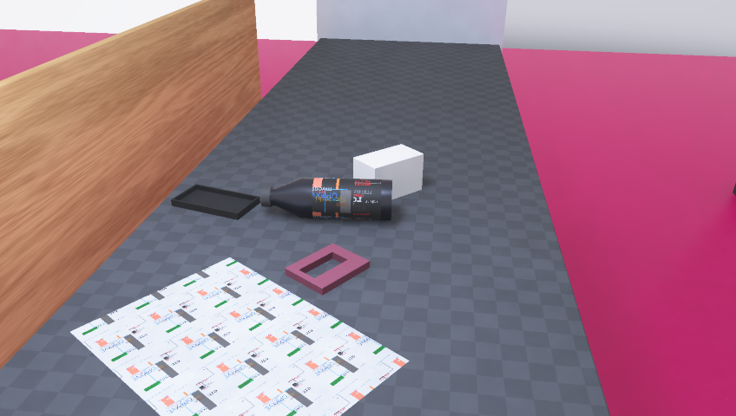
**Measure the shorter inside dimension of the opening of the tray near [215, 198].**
6 centimeters

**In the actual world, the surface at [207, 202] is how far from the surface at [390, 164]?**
28 centimeters

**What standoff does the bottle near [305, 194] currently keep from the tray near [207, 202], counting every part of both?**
2 centimeters

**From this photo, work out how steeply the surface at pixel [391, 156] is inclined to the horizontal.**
0 deg

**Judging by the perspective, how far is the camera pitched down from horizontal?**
27 deg

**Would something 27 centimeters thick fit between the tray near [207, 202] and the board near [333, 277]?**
no

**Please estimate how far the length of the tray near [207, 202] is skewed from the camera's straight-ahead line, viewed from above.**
68 deg

